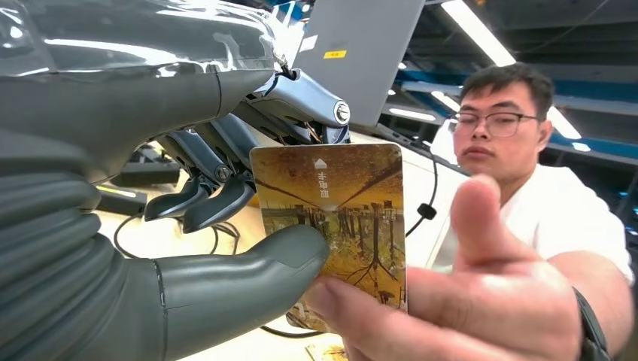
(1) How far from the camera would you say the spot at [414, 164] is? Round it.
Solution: The depth is 45 cm.
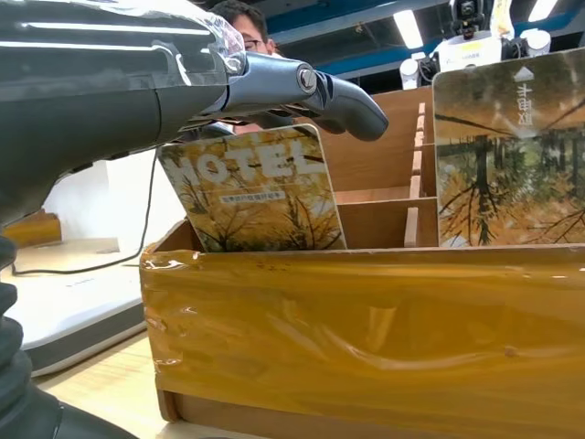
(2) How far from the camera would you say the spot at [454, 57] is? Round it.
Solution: The depth is 177 cm.
